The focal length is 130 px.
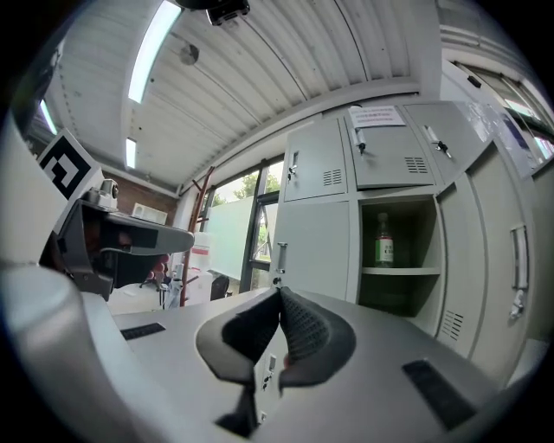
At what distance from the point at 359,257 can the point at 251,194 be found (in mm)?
1971

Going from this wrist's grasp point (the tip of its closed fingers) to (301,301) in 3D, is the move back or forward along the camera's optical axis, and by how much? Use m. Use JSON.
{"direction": "back", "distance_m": 0.022}

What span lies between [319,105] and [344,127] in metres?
1.120

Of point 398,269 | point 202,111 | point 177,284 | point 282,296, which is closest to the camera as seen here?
point 282,296

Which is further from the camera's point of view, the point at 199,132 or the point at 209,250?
the point at 199,132

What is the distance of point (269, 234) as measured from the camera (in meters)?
1.780

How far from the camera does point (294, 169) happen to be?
57.8 cm

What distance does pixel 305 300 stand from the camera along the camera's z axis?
0.085 m

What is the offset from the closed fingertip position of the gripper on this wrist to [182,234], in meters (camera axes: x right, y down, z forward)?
(-0.109, -0.040, 0.027)

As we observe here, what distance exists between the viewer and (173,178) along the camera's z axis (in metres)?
3.215

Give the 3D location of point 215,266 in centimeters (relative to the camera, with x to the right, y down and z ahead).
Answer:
(-123.1, 80.3, 225.6)

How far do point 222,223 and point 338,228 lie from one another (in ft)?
7.774

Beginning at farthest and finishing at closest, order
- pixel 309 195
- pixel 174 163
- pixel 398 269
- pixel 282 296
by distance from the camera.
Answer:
pixel 174 163 → pixel 309 195 → pixel 398 269 → pixel 282 296

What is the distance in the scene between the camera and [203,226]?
9.364ft

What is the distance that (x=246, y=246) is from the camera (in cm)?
167.7

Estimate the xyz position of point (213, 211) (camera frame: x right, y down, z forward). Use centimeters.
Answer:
(-150.0, -26.4, 273.3)

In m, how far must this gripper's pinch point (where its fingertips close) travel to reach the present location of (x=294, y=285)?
0.348

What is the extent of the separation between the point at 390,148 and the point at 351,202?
0.248m

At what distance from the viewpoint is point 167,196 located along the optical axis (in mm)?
3405

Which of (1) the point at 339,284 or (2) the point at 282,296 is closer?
(2) the point at 282,296

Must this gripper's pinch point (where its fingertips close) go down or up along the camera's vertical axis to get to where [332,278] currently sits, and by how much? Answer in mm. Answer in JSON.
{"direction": "down", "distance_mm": 111}

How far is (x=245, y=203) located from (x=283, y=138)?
1148 millimetres

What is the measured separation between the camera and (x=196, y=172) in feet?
9.765

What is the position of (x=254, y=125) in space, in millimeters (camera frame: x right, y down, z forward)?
(-389, -1486, 1692)

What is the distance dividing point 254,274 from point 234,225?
915mm

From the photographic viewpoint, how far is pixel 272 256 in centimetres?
49.0

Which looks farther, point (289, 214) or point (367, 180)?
point (289, 214)
